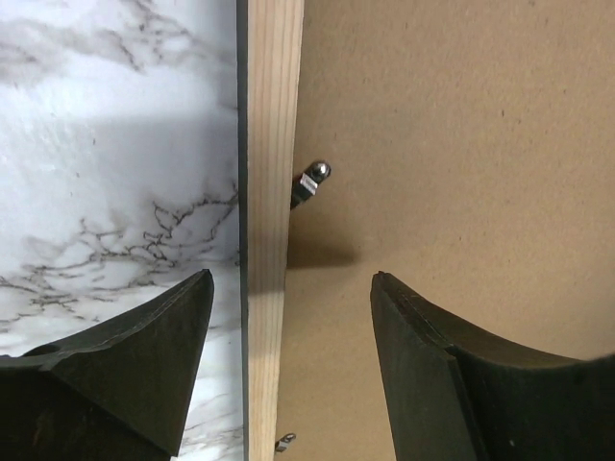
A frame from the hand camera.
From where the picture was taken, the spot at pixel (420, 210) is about 158 mm away.
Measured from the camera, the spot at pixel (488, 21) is 122 mm away.
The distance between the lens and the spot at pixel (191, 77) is 114 mm.
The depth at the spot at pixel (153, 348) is 89 mm.
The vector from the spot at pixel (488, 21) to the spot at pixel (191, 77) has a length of 97 mm.
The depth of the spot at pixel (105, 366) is 69 mm.
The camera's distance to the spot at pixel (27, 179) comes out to 117 mm.
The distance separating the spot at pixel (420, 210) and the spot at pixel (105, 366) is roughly 127 mm.
